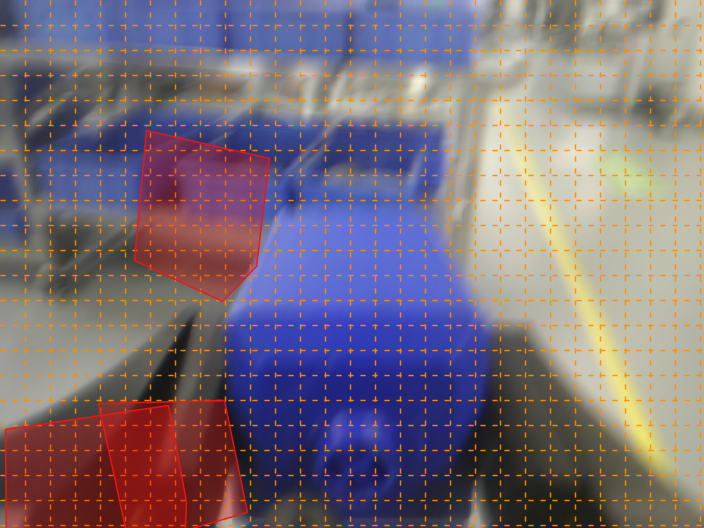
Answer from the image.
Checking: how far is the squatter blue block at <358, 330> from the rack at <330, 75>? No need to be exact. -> About 1.5 meters, straight-line.
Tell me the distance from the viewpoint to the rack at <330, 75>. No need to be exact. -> 1.5 meters or so.
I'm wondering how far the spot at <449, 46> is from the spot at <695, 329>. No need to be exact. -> They're about 1.3 meters apart.
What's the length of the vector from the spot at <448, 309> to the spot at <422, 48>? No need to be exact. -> Best guess: 1.5 meters.
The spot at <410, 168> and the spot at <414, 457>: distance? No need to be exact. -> That's roughly 1.8 meters.
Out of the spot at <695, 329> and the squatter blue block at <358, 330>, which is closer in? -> The squatter blue block at <358, 330> sits closer.
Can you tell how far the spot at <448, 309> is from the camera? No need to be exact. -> Estimated at 0.1 meters.
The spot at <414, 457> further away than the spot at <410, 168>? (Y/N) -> N
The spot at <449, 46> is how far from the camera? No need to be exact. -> 1.5 meters, roughly.
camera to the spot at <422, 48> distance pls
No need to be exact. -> 1.5 meters or so.
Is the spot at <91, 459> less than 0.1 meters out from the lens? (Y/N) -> Y
